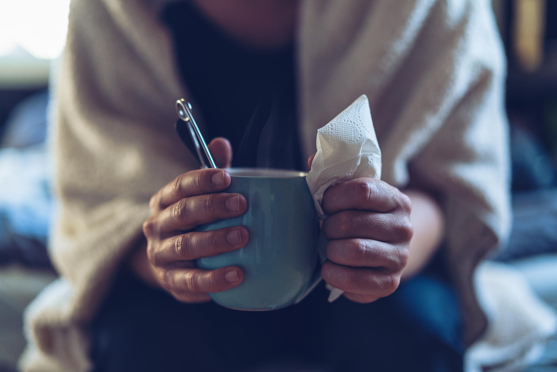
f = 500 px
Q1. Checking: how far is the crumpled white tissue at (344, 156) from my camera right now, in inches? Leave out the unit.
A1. 13.2

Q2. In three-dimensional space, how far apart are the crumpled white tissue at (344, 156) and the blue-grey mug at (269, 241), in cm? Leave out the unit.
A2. 7.8

